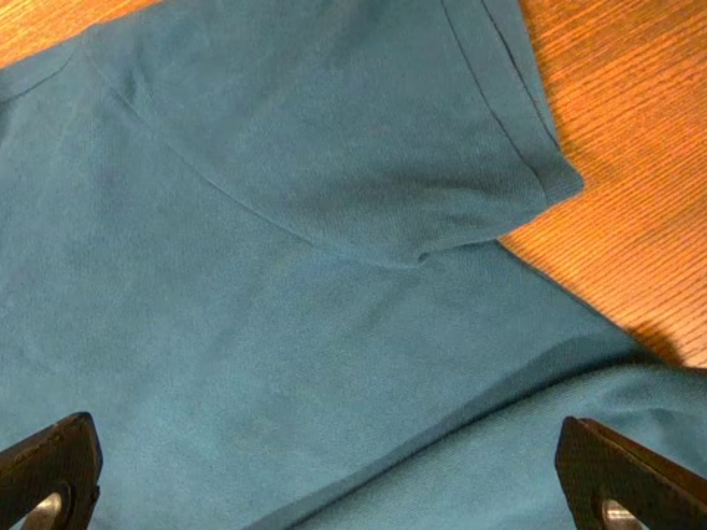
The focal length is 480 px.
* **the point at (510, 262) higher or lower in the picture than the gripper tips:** higher
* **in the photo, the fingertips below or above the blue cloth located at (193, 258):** below
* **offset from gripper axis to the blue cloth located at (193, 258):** 7.6 centimeters left and 2.9 centimeters down
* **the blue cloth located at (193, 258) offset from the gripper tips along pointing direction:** 15.5 centimeters
